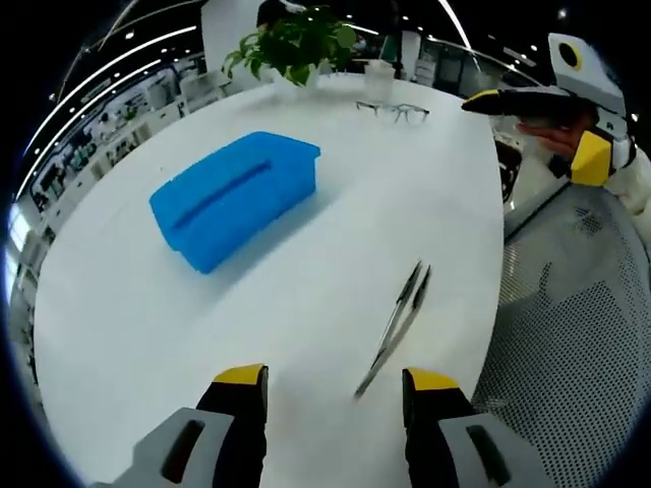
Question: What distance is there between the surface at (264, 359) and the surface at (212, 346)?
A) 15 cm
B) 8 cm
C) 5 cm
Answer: C) 5 cm

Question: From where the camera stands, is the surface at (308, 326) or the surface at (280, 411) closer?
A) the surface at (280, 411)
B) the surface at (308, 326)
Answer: A) the surface at (280, 411)

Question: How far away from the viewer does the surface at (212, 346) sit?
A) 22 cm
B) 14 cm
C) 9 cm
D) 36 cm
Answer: B) 14 cm

